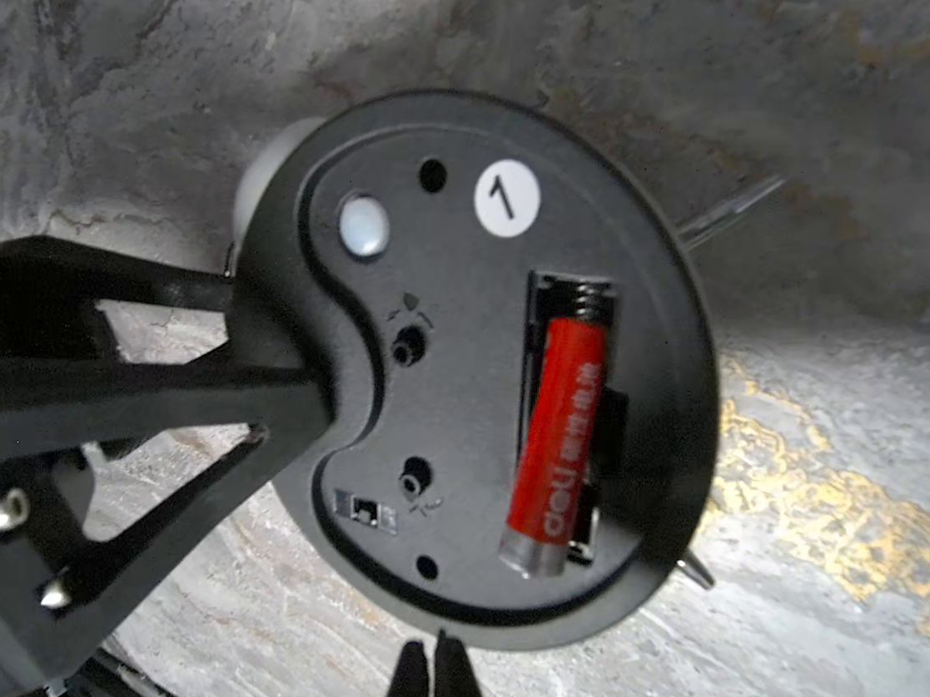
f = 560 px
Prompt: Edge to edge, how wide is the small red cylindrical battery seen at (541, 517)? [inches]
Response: 0.4 in

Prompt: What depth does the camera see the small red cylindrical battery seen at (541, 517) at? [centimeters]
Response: 10.1 cm

